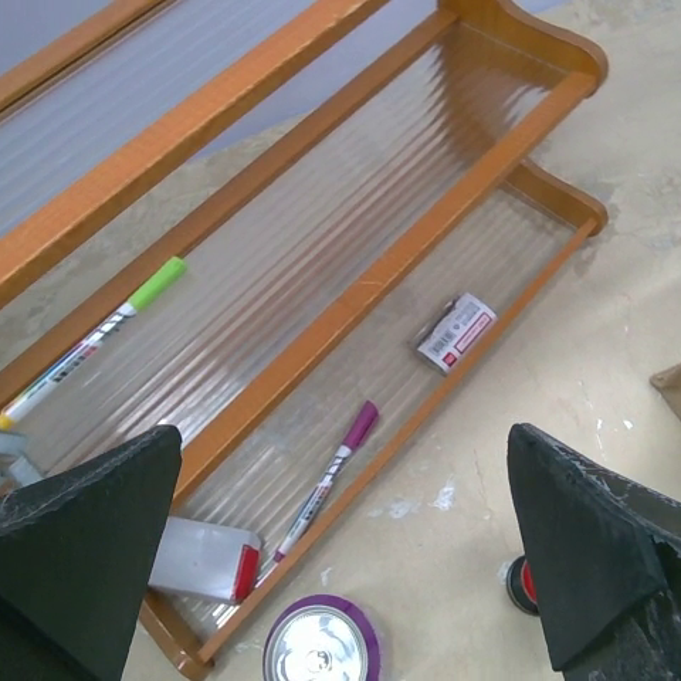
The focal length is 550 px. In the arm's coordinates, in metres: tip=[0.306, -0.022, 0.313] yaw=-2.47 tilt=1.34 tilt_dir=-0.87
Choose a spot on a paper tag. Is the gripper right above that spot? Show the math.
Paper tag: pixel (471, 318)
Going straight down, the gripper lands at: (410, 573)
Error right in the image ~ 0.062 m
Error up in the image ~ 0.196 m
Image right, in the arm's axes = (cos(yaw), sin(yaw)) = (cos(-2.47), sin(-2.47)) = (-0.783, -0.622)
Image up, in the arm's axes = (-sin(yaw), cos(yaw)) = (0.622, -0.783)
Move = error right * image right + error up * image up = 0.062 * (-0.783, -0.622) + 0.196 * (0.622, -0.783) = (0.073, -0.192) m
Target = tip + move = (0.306, -0.022) + (0.073, -0.192) = (0.379, -0.214) m
Length of the move = sqrt(0.073**2 + (-0.192)**2) = 0.205 m
Lined up (within 0.02 m)? 0.205 >= 0.02, so no
